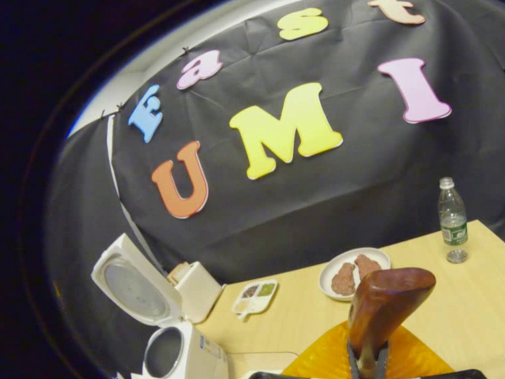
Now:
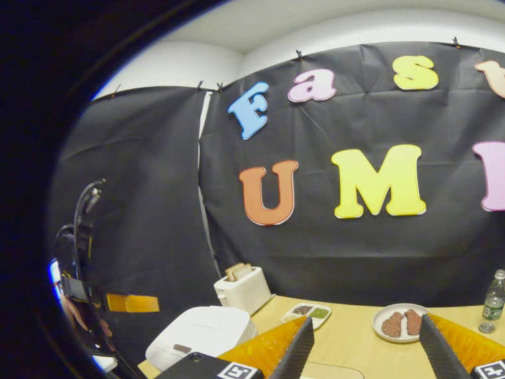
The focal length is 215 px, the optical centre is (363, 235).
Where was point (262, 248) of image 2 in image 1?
[197, 241]
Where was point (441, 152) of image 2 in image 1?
[344, 80]
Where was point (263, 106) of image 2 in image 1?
[157, 105]
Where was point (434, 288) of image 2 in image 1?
[382, 222]
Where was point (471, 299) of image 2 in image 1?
[428, 225]
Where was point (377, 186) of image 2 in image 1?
[283, 132]
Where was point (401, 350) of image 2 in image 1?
hidden
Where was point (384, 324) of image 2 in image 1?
[333, 282]
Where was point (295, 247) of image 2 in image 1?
[224, 227]
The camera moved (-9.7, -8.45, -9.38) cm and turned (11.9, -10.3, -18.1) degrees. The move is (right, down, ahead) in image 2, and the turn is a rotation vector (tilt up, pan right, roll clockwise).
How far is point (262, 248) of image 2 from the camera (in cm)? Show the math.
In image 1: (197, 241)
Lens distortion: too large to triangulate
Depth by eye ~ 89.8 cm
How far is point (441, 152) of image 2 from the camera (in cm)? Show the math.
In image 1: (344, 80)
Lens distortion: too large to triangulate
Depth by eye ~ 73.2 cm
